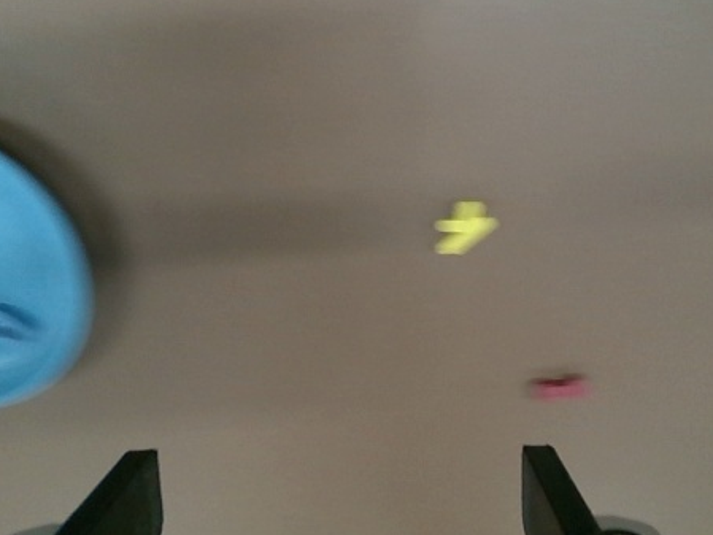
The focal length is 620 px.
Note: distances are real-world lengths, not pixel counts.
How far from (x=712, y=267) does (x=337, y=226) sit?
0.25 metres

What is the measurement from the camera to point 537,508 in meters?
0.14

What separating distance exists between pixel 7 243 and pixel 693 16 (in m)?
0.43

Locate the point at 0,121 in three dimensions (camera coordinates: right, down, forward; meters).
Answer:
(-0.212, -0.087, 0.368)

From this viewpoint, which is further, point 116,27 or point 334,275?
point 334,275

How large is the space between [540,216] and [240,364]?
22.7 cm

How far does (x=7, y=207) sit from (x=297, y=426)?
0.796 feet

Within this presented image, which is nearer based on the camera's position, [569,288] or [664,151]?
[664,151]

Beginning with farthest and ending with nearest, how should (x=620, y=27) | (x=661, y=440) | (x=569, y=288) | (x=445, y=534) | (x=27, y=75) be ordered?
(x=445, y=534), (x=661, y=440), (x=569, y=288), (x=27, y=75), (x=620, y=27)

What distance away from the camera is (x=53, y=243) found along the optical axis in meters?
0.39

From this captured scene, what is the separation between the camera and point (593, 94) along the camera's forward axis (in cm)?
34.8

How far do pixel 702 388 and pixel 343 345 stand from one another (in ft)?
0.85

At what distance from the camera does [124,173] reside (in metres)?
0.38

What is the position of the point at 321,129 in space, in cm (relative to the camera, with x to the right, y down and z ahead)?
(-2.1, -8.2, 36.3)

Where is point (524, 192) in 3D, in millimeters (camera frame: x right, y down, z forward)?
(105, -46, 375)

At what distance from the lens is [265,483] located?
1.584ft

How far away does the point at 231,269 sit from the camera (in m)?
0.40

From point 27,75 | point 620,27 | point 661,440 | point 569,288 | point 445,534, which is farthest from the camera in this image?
point 445,534

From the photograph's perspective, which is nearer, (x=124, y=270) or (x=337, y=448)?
(x=124, y=270)

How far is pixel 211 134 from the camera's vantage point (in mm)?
366

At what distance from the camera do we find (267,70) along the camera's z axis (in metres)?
0.35

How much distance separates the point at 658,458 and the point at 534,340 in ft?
0.49

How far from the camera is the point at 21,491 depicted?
1.621 ft
